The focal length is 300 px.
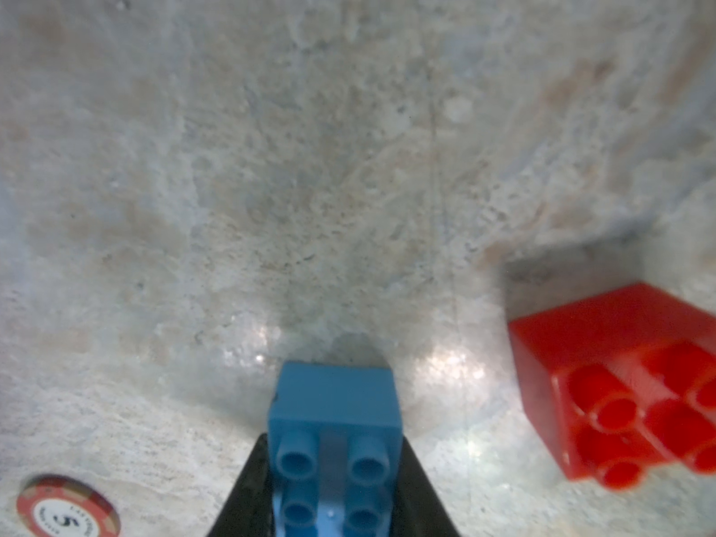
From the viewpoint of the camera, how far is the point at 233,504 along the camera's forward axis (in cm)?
6.2

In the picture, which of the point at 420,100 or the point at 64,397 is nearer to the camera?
the point at 420,100

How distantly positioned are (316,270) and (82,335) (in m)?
0.073

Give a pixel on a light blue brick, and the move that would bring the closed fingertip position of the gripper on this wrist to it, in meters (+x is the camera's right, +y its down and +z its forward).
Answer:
(333,404), offset (0.004, -0.021, -0.021)

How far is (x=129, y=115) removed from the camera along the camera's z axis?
62 mm

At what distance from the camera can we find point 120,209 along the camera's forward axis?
0.068m

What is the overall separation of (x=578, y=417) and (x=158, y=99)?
11.0cm

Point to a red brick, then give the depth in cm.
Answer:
(628, 386), 6.2 cm

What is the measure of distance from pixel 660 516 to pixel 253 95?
16.9 cm

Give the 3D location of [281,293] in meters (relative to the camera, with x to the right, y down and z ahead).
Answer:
(-0.020, 0.006, 0.077)

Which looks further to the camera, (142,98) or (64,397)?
(64,397)

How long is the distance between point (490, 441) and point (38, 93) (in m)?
0.144

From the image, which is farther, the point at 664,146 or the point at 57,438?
the point at 57,438

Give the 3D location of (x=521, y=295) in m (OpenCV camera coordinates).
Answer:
(0.040, 0.006, 0.079)

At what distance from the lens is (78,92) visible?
0.196 feet

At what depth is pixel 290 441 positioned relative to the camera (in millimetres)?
66

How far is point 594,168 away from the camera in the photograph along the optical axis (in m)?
0.069

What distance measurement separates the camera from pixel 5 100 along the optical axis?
60 mm

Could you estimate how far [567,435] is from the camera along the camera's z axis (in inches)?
2.76
